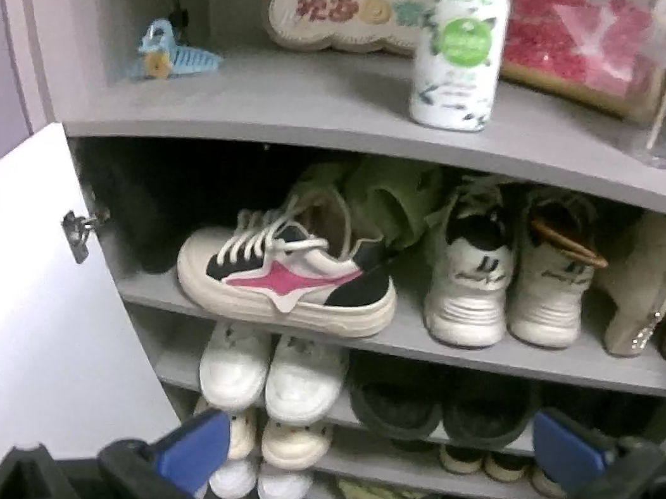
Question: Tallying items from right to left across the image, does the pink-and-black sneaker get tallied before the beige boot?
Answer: no

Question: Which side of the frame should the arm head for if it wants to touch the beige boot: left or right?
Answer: right

